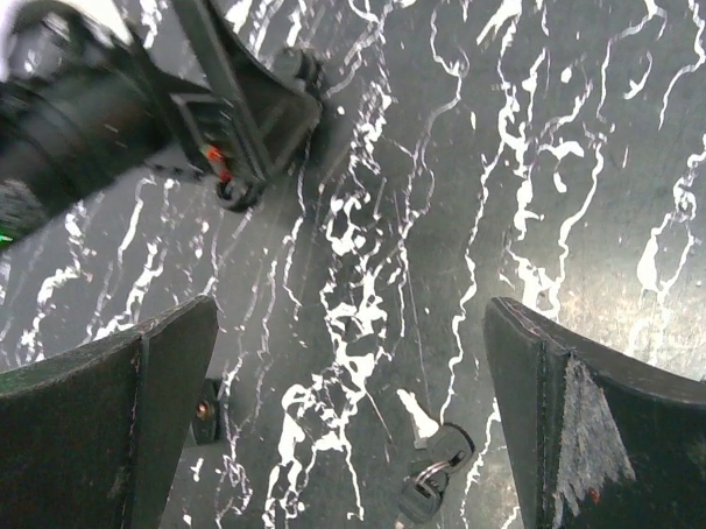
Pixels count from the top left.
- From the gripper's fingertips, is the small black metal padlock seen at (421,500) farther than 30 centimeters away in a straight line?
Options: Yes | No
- No
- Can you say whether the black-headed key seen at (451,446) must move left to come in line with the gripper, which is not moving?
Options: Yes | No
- Yes
